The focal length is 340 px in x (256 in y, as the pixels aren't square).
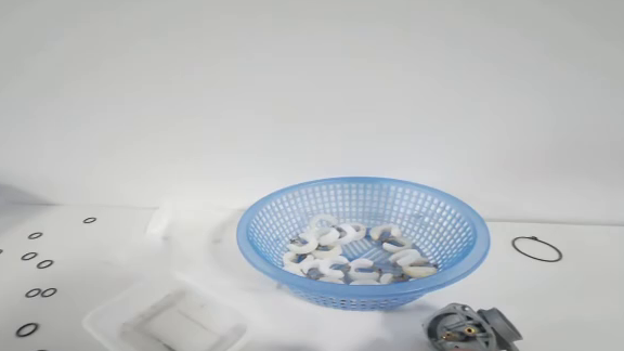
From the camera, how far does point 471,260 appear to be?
0.329m

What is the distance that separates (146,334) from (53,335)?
4.65 inches

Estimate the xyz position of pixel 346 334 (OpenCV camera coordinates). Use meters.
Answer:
(0.037, 0.222, 0.341)

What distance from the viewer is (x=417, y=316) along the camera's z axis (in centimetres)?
36.4

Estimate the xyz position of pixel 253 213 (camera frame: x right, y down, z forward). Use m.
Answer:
(-0.077, 0.067, 0.438)

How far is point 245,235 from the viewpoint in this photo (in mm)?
390

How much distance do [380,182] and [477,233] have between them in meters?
0.181

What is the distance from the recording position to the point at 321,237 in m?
0.483

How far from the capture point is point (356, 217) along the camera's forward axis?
0.533 metres

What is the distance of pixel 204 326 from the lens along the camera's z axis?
353mm

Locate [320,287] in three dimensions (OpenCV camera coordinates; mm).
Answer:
(8, 141, 314)

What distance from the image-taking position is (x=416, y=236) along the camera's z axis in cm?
49.0

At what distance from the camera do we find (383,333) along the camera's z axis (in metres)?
0.343

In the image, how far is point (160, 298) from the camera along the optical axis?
387 mm
